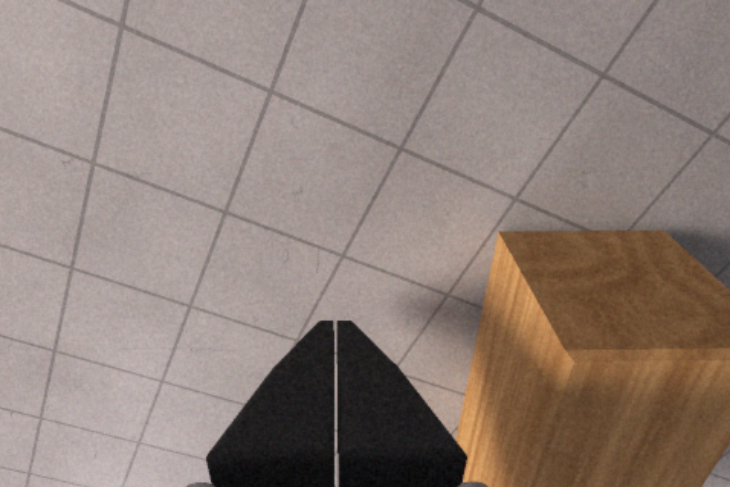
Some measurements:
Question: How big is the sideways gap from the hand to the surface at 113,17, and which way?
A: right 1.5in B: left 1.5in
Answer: B

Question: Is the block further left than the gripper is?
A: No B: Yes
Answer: A

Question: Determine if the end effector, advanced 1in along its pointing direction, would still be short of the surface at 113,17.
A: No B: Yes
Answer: A

